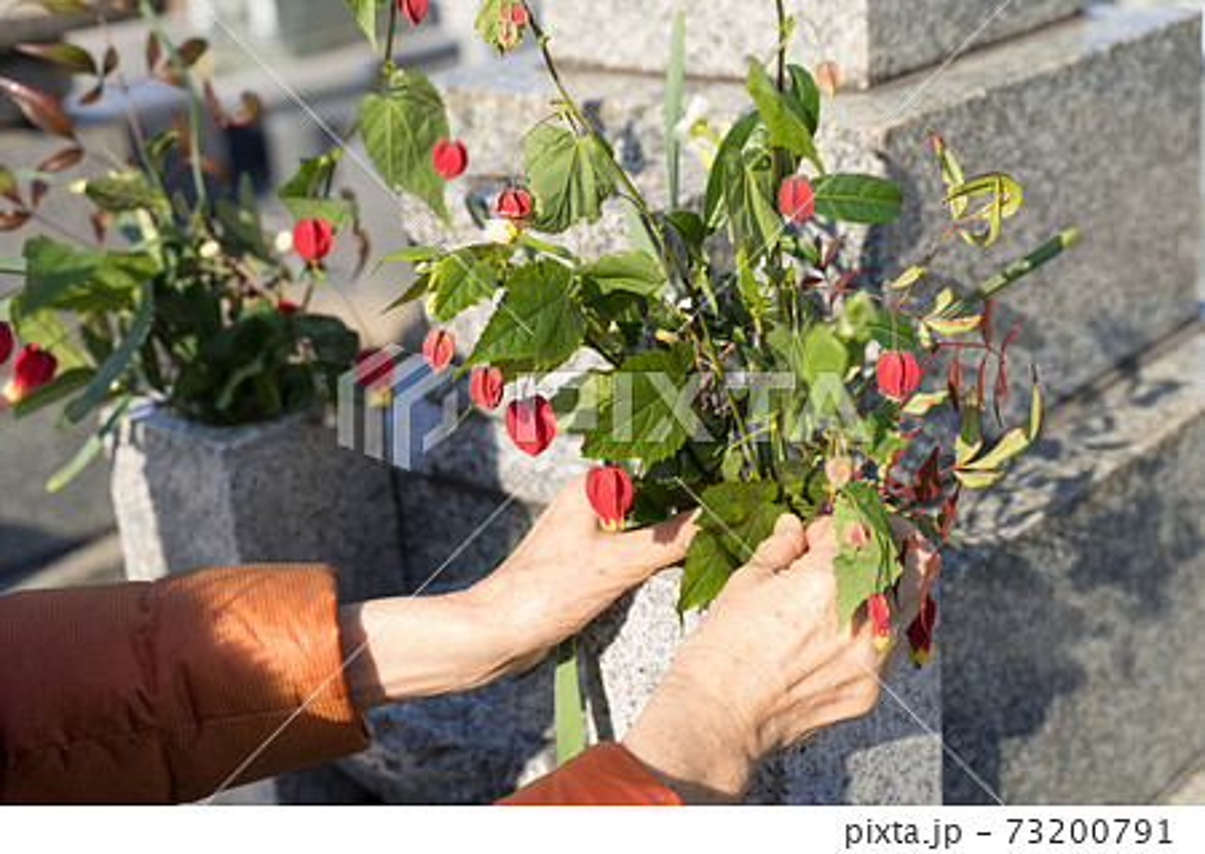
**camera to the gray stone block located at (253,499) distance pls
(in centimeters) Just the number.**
138.6

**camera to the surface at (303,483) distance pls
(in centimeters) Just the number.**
141.7

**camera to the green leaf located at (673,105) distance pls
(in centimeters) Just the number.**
109.8

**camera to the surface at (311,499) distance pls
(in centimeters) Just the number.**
142.5

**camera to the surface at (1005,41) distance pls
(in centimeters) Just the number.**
139.0

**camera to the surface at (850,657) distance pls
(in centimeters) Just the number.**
99.2

